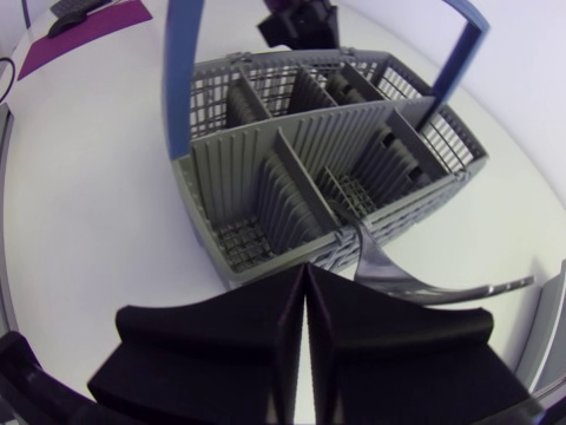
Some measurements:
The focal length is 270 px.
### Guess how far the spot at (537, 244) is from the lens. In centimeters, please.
29.1 centimeters

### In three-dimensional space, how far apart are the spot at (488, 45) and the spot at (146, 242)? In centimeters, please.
72.4 centimeters

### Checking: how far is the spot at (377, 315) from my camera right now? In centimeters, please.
5.0 centimeters

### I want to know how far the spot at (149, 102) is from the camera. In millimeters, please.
300 millimeters

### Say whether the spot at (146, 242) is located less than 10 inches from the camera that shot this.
yes

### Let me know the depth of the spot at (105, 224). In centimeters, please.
21.8 centimeters

